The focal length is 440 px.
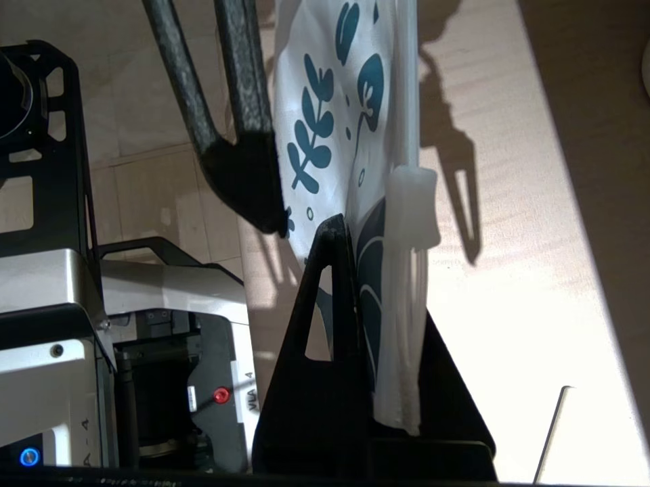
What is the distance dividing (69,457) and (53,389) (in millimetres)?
58

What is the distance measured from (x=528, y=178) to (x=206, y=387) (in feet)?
2.139

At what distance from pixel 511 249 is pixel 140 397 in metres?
0.723

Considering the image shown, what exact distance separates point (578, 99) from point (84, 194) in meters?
0.432

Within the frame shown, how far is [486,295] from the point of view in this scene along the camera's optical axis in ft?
0.854

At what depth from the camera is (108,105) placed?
118.0 cm

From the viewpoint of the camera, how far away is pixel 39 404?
0.309 metres

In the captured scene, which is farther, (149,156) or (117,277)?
(149,156)

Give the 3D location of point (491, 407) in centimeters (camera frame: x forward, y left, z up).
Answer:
(24.6, -9.4, -9.3)

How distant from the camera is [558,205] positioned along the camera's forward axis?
10.67 inches

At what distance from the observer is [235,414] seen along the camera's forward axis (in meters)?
0.739

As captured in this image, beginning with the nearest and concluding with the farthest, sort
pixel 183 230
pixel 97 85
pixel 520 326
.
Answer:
pixel 520 326 → pixel 183 230 → pixel 97 85

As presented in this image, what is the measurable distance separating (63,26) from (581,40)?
144.3 cm

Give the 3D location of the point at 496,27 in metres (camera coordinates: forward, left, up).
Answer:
(0.304, -0.120, 0.151)

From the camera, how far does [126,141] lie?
1.149m

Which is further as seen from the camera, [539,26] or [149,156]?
[149,156]

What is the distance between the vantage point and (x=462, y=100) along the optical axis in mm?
291

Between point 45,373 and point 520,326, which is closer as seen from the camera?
point 520,326

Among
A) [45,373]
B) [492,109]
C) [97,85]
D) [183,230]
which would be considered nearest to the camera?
[492,109]

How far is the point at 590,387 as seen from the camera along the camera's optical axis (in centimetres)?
24.7

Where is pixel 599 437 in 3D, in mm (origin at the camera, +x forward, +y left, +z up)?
(241, -152, -107)

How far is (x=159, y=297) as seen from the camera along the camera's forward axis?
0.778 m

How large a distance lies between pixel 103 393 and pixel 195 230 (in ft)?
2.297
